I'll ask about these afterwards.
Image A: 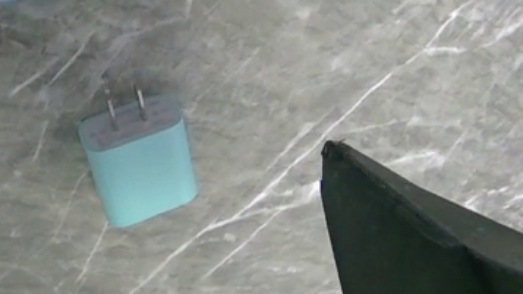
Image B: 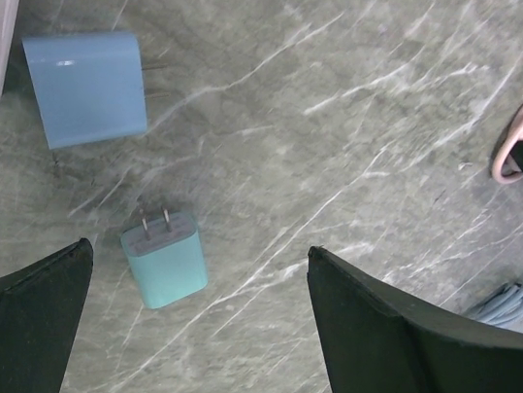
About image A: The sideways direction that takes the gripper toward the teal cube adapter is left.
